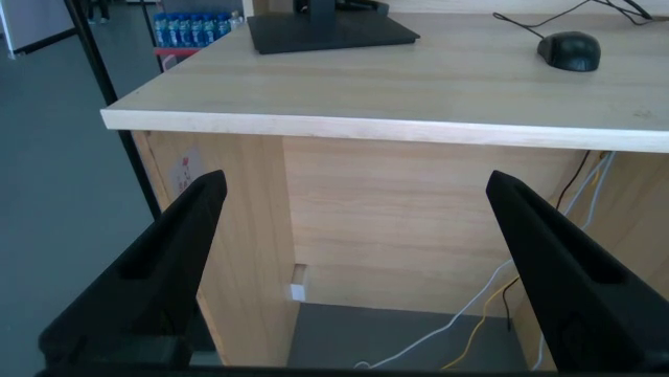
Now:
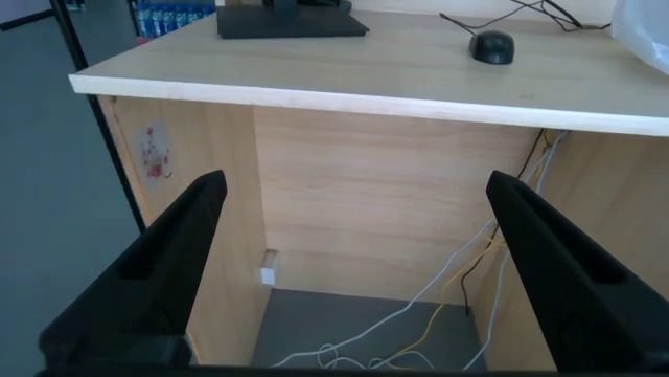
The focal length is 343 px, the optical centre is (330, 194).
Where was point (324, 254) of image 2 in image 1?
[356, 268]
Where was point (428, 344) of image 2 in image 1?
[468, 360]
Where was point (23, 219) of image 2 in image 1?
[51, 235]
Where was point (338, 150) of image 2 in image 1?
[372, 161]
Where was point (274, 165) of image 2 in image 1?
[304, 179]
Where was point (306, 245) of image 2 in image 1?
[338, 259]
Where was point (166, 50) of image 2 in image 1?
[200, 73]
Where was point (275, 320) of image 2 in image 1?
[307, 337]
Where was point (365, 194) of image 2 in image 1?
[401, 206]
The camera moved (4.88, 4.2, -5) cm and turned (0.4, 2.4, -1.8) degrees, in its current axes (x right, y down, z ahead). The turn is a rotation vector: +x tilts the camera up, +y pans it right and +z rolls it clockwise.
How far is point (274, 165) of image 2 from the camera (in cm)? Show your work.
In image 1: (304, 179)
Lens distortion: small
Corrected for the turn = (304, 179) rotated by (-0.4, -2.4, 1.8) degrees = (290, 180)
Shift in x = 290 − 274 = 16 px
Pixels from centre = 290 − 330 = -40 px
Depth = (focal length × move right − pixels from centre × move ahead) ÷ shift = (343 × 4.88 − (-40) × (-5)) ÷ 16 = (1673.84 − 200) ÷ 16 = 1473.84 ÷ 16 = 92.1 cm
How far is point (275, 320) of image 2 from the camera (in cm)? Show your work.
In image 1: (307, 337)
Lens distortion: small
Corrected for the turn = (307, 337) rotated by (-0.4, -2.4, 1.8) degrees = (288, 339)
Shift in y = 339 − 320 = 19 px
Pixels from centre = 339 − 194 = 145 px
Depth = (focal length × move down − pixels from centre × move ahead) ÷ shift = (343 × 4.2 − 145 × (-5)) ÷ 19 = (1440.6 − (-725)) ÷ 19 = 2165.6 ÷ 19 = 114.0 cm
